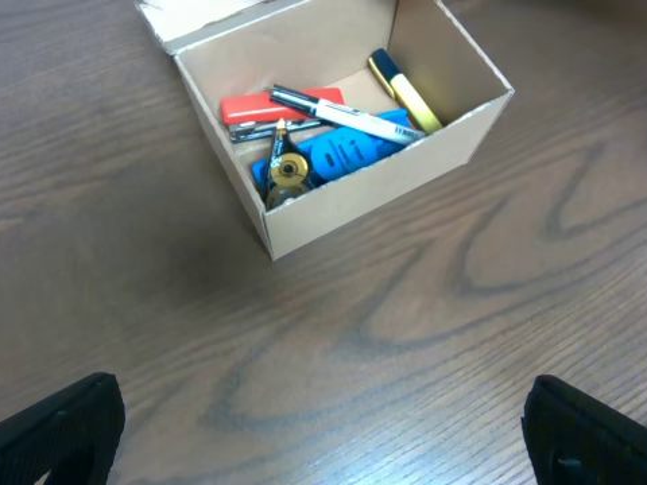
<question>For someone standing in front of the camera and facing it, is the lid at column 186, row 20 to their left or right?</question>
<answer>right</answer>
<question>If the box drawn around the yellow highlighter at column 390, row 76 is expanded until it covers the lid at column 186, row 20 too, which vertical edge of the box stays where it was, the left or right one?</question>
<answer>right</answer>
